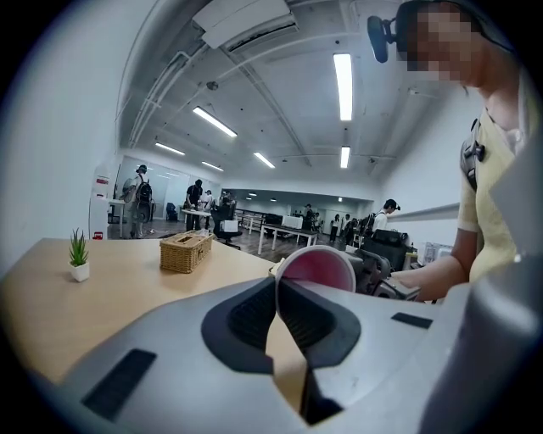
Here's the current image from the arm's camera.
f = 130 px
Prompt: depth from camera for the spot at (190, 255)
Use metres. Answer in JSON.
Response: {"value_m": 0.382}

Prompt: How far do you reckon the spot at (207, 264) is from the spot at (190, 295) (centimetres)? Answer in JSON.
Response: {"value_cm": 21.8}

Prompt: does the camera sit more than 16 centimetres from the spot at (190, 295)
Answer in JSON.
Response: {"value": true}

